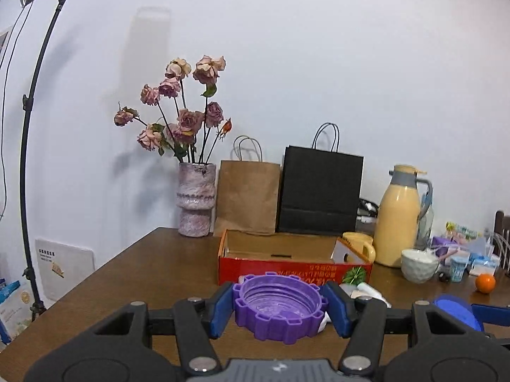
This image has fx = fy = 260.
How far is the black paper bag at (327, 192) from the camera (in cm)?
85.0
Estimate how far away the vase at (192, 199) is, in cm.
84.0
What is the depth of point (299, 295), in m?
0.147
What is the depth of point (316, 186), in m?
0.824
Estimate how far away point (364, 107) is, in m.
0.886
